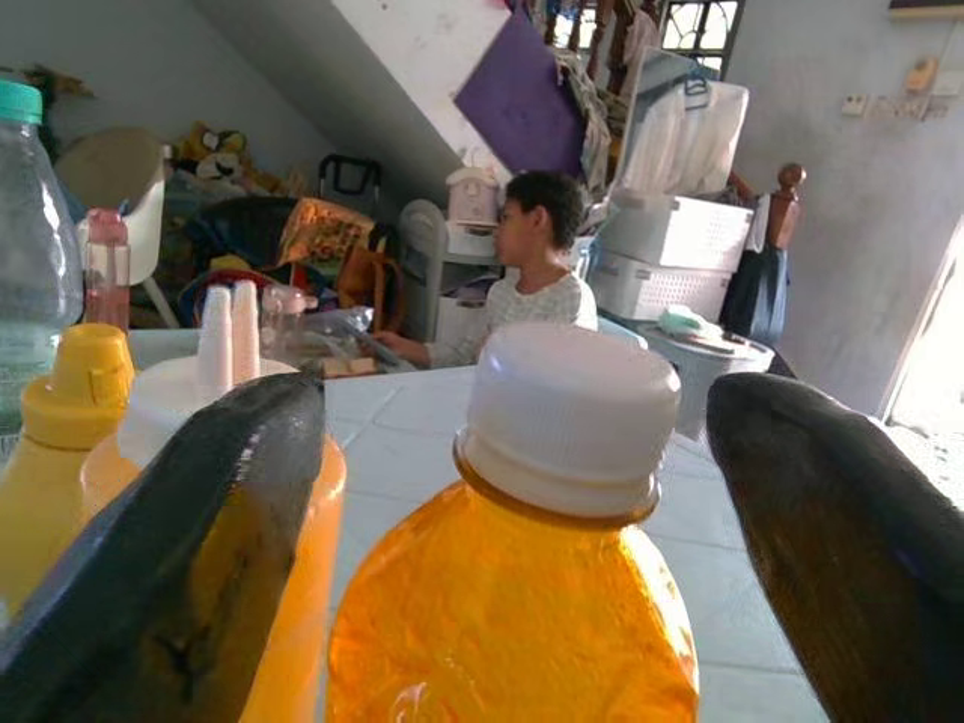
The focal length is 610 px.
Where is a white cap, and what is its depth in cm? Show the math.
Position in the image: (567, 433)
Edge pixels: (472, 396), (665, 444)
Apparent span = √((665 - 472)² + (444 - 396)²) = 199 px
Physical span ≈ 2.7 cm
Distance from the camera = focal length · physical span / apparent span = 610 · 2.7 / 199 = 8.3 cm
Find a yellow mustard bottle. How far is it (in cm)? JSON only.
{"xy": [520, 601], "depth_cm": 8.6}
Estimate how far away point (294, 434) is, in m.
0.08
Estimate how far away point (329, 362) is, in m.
1.16
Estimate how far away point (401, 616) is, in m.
0.10
